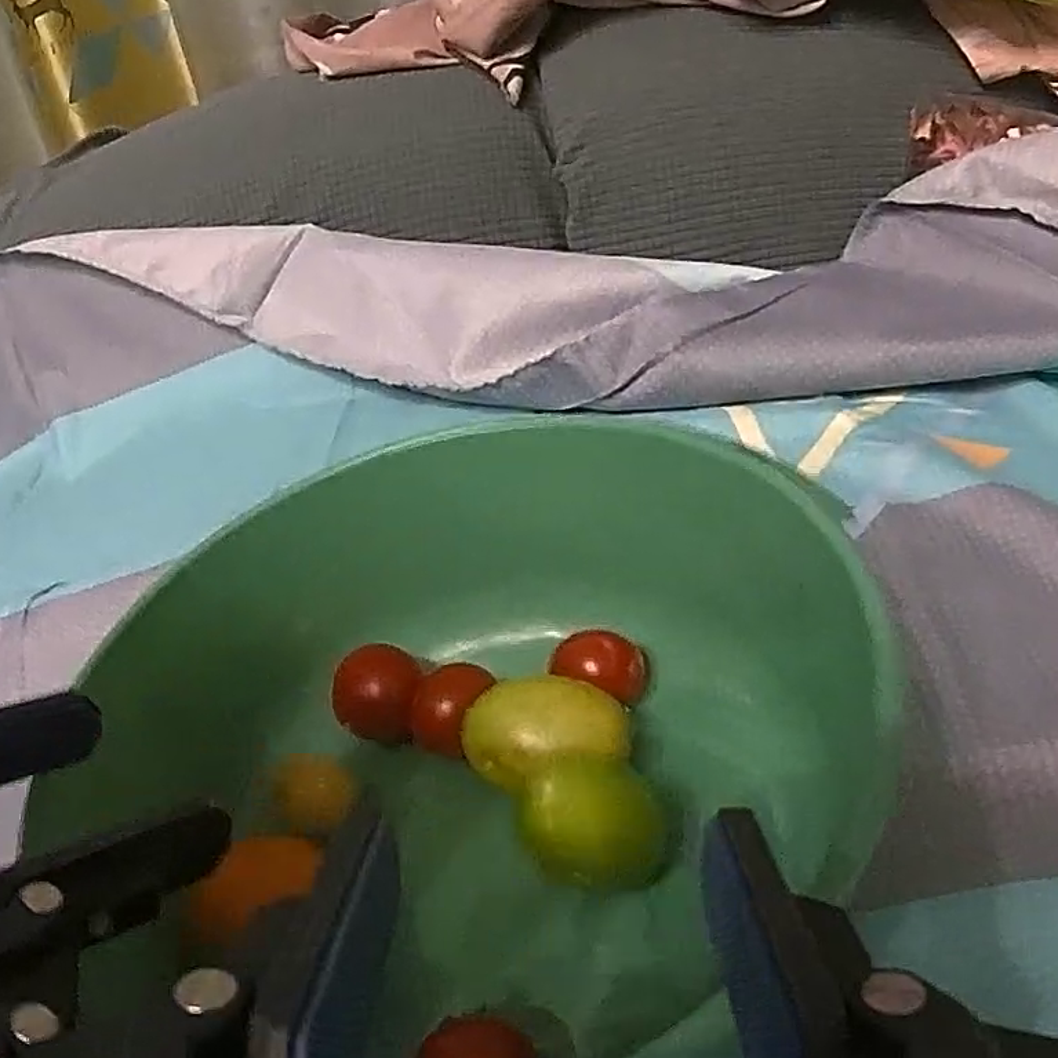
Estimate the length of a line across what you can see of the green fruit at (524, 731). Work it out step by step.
Real span ≈ 4.5 cm
Opposite edges: (464, 749), (620, 704)
Span in pixels = sqrt((620 - 464)^2 + (749 - 704)^2) = 162 px
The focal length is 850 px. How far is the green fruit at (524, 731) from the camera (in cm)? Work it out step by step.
Depth = focal length * real span / span in pixels = 850 * 4.5 / 162 = 23.6 cm
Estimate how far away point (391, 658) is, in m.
0.26
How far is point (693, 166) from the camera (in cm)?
44.8
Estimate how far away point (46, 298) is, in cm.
48.3
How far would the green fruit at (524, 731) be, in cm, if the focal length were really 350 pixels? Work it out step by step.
Depth = focal length * real span / span in pixels = 350 * 4.5 / 162 = 9.7 cm
